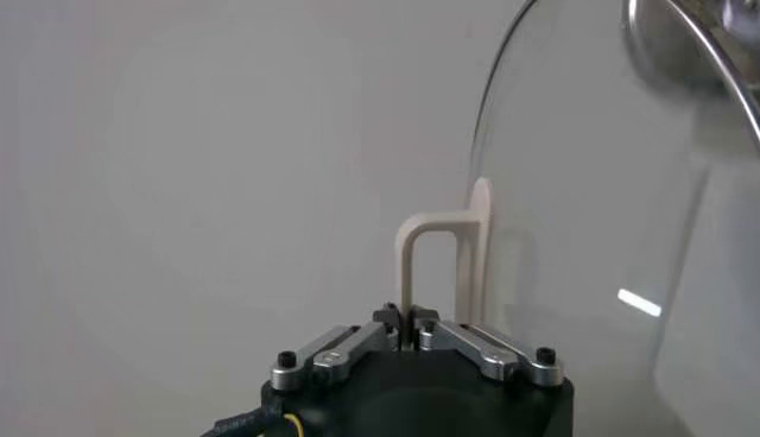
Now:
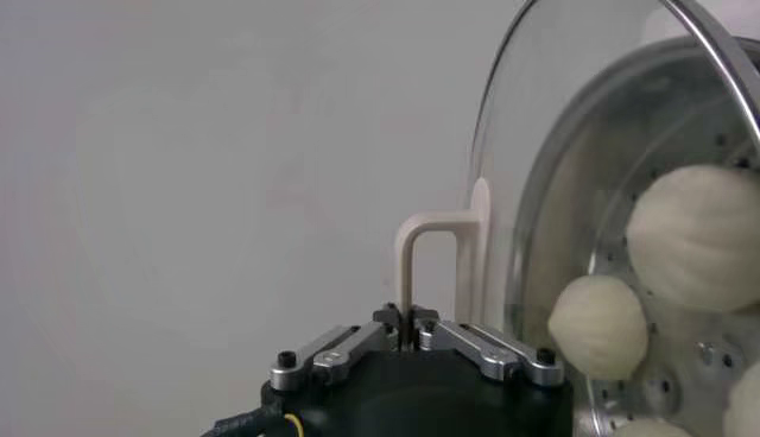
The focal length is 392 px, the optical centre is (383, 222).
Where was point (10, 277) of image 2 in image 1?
[98, 43]
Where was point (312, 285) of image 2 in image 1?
[390, 30]
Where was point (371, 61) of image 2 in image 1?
out of view
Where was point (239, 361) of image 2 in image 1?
[317, 119]
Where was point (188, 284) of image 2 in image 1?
[264, 37]
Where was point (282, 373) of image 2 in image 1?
on the gripper
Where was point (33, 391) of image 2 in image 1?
[133, 157]
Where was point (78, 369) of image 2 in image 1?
[169, 134]
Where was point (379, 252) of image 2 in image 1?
out of view
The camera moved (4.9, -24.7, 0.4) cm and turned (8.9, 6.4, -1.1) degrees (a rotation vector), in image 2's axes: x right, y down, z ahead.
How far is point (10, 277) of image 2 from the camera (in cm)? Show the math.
Same point in image 1: (98, 43)
Lens distortion: small
With the camera's turn undone = (98, 43) rotated by (-8.9, -6.4, 1.1) degrees = (49, 94)
Disparity in y = 94 − 277 = -183 px
Pixels from centre = 94 − 222 = -128 px
Depth = (focal length × move down − pixels from centre × move ahead) / disparity = (392 × (-24.7) − (-128) × 0.4) / (-183) = (-9682.4 − (-51.2)) / (-183) = -9631.2 / (-183) = 52.6 cm
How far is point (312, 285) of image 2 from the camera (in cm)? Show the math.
Same point in image 1: (390, 30)
Lens distortion: small
With the camera's turn undone = (390, 30) rotated by (-8.9, -6.4, 1.1) degrees = (350, 100)
Disparity in y = 100 − 285 = -185 px
Pixels from centre = 100 − 222 = -122 px
Depth = (focal length × move down − pixels from centre × move ahead) / disparity = (392 × (-24.7) − (-122) × 0.4) / (-185) = (-9682.4 − (-48.8)) / (-185) = -9633.6 / (-185) = 52.1 cm
